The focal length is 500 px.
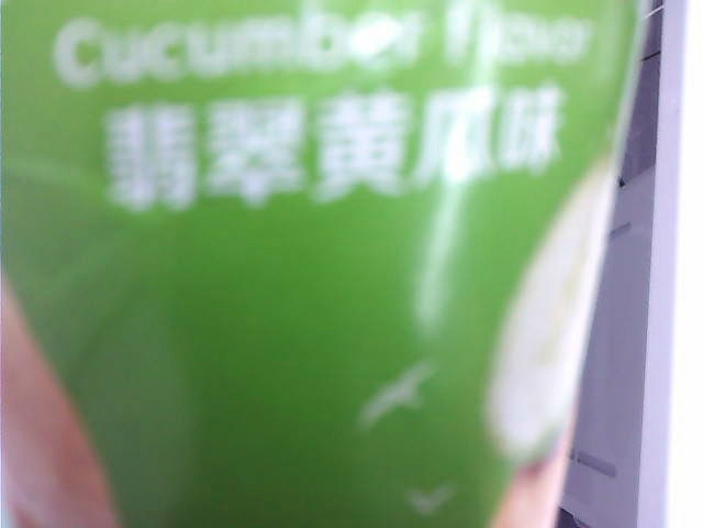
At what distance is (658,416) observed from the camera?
0.25m

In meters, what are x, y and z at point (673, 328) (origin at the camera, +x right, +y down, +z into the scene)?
(0.158, 0.032, 0.253)

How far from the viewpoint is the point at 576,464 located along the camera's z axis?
495mm

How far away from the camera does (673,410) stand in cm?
24.7

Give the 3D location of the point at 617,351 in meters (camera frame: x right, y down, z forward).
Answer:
(0.237, 0.079, 0.462)

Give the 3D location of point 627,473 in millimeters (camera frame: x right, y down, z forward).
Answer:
(225, 176, 423)

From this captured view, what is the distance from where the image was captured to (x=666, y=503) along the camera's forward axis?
0.24 metres

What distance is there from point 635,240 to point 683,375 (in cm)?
24.2

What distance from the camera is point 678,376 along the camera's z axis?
0.25 metres

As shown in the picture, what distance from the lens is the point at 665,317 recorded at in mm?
260

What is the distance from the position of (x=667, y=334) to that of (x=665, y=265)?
0.04 metres

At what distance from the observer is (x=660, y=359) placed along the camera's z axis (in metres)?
0.26

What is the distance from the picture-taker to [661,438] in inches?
9.83

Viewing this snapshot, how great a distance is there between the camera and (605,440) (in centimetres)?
46.0
